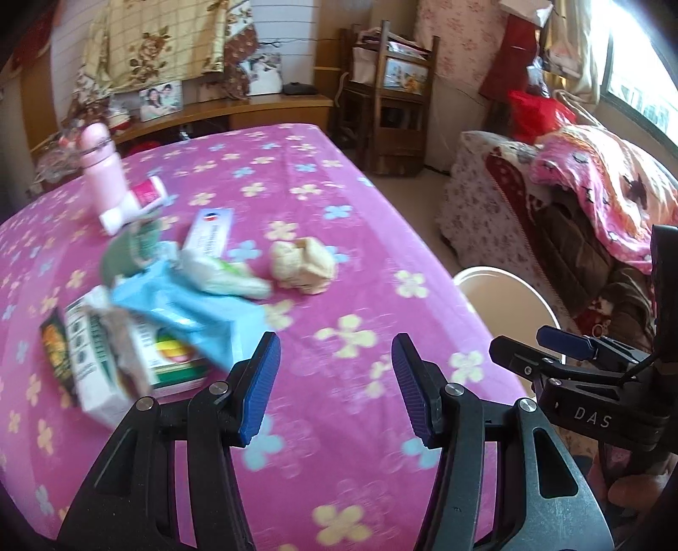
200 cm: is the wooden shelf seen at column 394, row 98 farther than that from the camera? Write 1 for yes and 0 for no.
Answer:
0
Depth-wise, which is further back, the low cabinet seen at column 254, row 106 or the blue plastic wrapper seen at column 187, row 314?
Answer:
low cabinet
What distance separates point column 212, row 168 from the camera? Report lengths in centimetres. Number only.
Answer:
42.4
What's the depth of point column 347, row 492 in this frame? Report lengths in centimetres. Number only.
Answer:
13.4
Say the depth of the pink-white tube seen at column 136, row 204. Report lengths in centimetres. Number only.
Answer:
28.5
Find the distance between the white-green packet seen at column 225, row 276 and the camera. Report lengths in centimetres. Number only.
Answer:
19.2
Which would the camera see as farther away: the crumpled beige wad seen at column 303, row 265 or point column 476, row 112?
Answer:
point column 476, row 112
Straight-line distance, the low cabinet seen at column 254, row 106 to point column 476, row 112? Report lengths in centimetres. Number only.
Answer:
126.8
